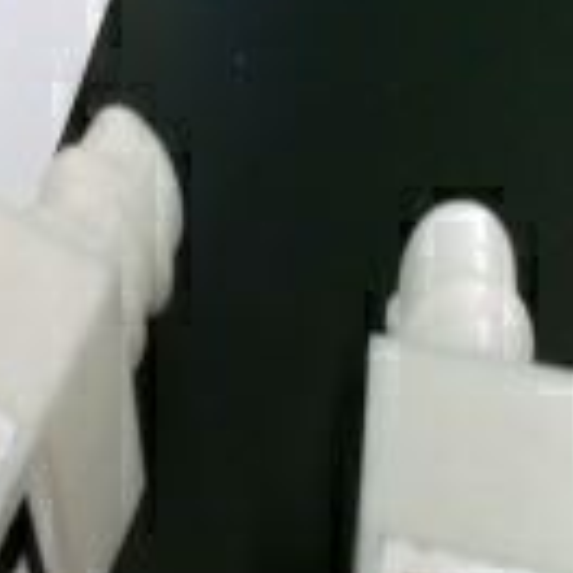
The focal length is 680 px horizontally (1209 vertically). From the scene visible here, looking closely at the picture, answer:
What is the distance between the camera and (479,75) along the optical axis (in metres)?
0.174

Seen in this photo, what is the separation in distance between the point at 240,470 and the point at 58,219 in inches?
1.51

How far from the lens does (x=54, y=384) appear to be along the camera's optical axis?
0.090m

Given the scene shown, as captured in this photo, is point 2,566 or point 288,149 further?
point 288,149

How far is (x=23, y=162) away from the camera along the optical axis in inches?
6.12

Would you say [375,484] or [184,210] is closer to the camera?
[375,484]

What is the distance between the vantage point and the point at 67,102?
16.6 centimetres

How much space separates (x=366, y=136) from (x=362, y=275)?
0.092 ft

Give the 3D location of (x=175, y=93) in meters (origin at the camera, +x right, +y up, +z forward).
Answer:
(-0.027, 0.026, 0.168)

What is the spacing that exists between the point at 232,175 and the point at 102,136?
1.53 inches

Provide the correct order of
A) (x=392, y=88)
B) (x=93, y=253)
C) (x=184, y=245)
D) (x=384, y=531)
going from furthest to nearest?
1. (x=392, y=88)
2. (x=184, y=245)
3. (x=93, y=253)
4. (x=384, y=531)

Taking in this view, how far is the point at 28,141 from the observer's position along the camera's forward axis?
159 millimetres

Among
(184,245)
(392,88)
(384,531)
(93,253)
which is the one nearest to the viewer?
(384,531)

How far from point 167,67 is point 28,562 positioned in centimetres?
9.8

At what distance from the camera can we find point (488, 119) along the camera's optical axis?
16.6cm

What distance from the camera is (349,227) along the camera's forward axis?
0.149 metres

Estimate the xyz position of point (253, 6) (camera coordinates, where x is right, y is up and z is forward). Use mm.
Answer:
(-9, 42, 186)

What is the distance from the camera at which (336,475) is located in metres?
0.120

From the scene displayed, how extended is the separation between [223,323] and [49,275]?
0.145 feet

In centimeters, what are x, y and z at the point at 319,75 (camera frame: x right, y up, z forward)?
(0.8, 3.0, 17.3)

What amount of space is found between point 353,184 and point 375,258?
0.048 feet

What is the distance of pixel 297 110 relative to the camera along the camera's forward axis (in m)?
0.166

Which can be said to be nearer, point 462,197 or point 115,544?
point 115,544
